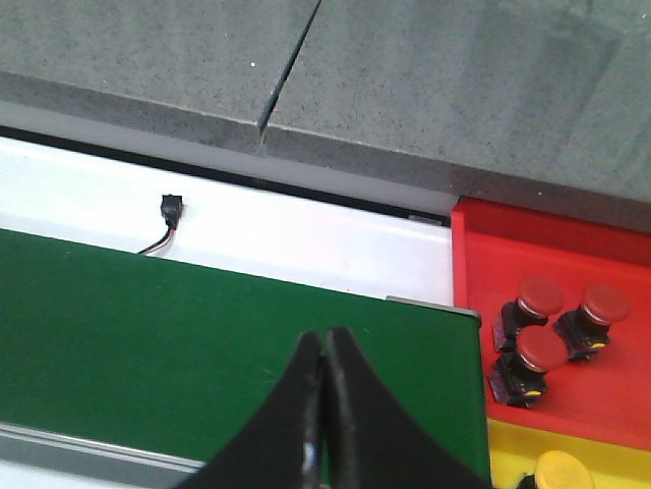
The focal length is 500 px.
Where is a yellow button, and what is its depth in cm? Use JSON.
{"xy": [559, 471], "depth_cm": 31.8}
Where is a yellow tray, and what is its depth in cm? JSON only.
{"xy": [623, 468], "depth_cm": 39.2}
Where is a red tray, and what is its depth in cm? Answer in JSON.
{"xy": [597, 399], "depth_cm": 44.0}
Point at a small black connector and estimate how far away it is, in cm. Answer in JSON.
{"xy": [173, 203], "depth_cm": 52.8}
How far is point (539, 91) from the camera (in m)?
0.62
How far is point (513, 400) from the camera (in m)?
0.41
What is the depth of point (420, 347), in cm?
37.7
